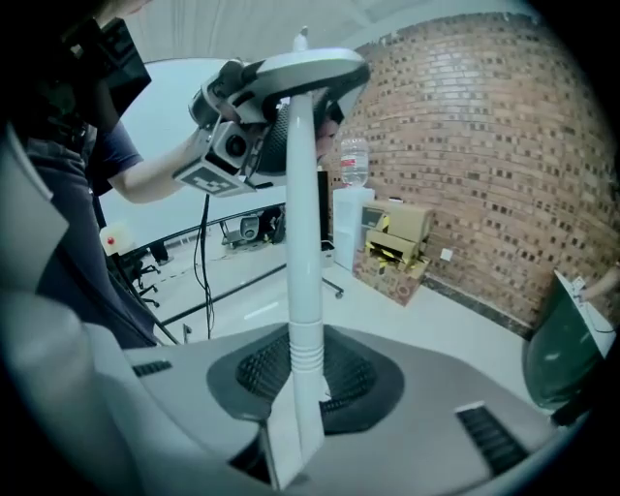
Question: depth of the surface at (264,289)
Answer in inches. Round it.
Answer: That's 55 inches.

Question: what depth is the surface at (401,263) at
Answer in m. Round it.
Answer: Roughly 0.98 metres from the viewpoint.

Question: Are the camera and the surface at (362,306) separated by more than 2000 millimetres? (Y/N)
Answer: N

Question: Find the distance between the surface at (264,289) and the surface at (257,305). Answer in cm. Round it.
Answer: Straight line: 22 centimetres.

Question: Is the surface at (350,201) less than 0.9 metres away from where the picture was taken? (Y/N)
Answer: N

